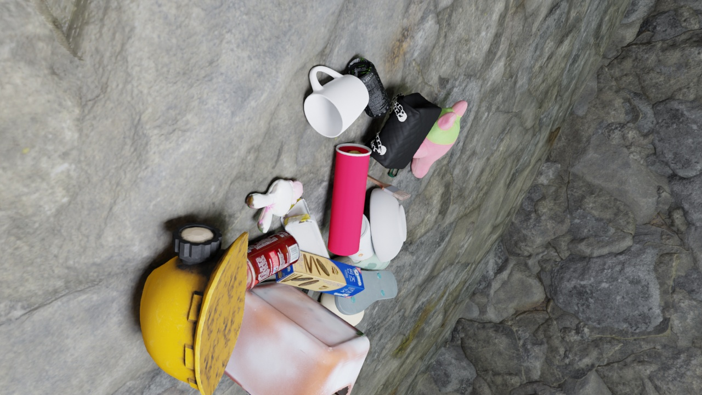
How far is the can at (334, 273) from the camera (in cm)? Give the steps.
Edges: (308, 270), (359, 283)
Actual size across the view: about 12.4 cm
Size in the image = sqrt((359 - 308)^2 + (283 - 270)^2) = 53 px
Focal length: about 500 px
Distance from the camera = focal length * actual size / size in the image = 500 * 12.4 / 53 = 117.0 cm
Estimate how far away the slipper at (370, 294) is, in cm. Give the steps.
Edges: (335, 302), (394, 276)
Actual size across the view: about 15.8 cm
Size in the image = sqrt((394 - 335)^2 + (302 - 276)^2) = 64 px
Distance from the camera = focal length * actual size / size in the image = 500 * 15.8 / 64 = 123.4 cm
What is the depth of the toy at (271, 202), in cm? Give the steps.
Edges: (251, 208), (300, 182)
Actual size across the view: about 9.9 cm
Size in the image = sqrt((300 - 251)^2 + (208 - 182)^2) = 55 px
Distance from the camera = focal length * actual size / size in the image = 500 * 9.9 / 55 = 90.0 cm
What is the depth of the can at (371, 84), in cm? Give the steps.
Edges: (355, 58), (383, 115)
Actual size across the view: about 11.8 cm
Size in the image = sqrt((383 - 355)^2 + (115 - 58)^2) = 64 px
Distance from the camera = focal length * actual size / size in the image = 500 * 11.8 / 64 = 92.2 cm
